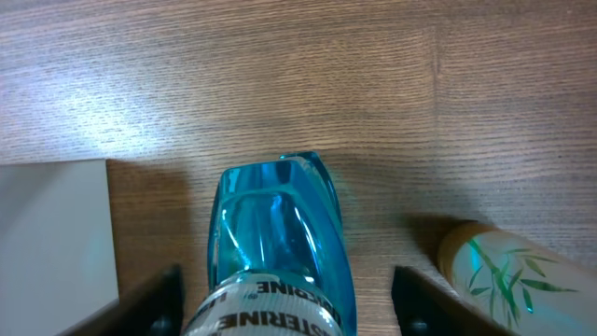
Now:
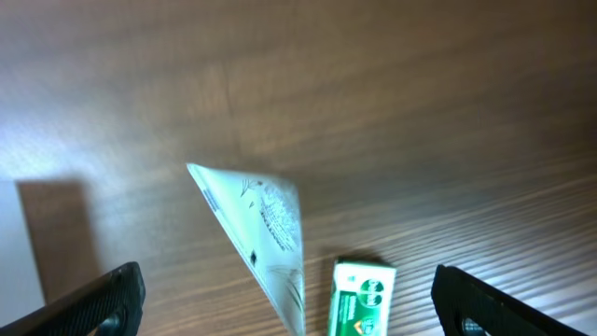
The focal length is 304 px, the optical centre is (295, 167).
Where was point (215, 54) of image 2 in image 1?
[426, 18]
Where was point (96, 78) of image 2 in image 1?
[237, 31]
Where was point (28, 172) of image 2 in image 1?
[123, 152]
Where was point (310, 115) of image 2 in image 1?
[563, 141]
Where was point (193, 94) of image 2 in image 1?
[379, 77]
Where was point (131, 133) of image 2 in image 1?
[275, 122]
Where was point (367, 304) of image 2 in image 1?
out of view
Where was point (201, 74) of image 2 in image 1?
[397, 46]
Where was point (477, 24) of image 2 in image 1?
out of view
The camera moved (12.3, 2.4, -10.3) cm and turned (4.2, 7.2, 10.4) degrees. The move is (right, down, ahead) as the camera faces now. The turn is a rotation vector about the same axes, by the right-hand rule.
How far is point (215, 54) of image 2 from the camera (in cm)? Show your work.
Match in image 1: (426, 18)
Lens distortion: small
Without the rotation = (426, 18) rotated by (-4.2, -7.2, -10.4) degrees = (355, 34)
Parallax in x = 355 − 215 = 140 px
Pixels from centre = 355 − 295 = 60 px
Depth = (focal length × move right − pixels from centre × move ahead) ÷ parallax = (304 × 12.3 − 60 × (-10.3)) ÷ 140 = (3739.2 − (-618)) ÷ 140 = 4357.2 ÷ 140 = 31.1 cm
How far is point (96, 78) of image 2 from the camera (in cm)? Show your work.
Match in image 1: (237, 31)
Lens distortion: small
Without the rotation = (237, 31) rotated by (-4.2, -7.2, -10.4) degrees = (177, 68)
Parallax in x = 177 − 96 = 81 px
Pixels from centre = 177 − 295 = -118 px
Depth = (focal length × move right − pixels from centre × move ahead) ÷ parallax = (304 × 12.3 − (-118) × (-10.3)) ÷ 81 = (3739.2 − 1215.4) ÷ 81 = 2523.8 ÷ 81 = 31.2 cm
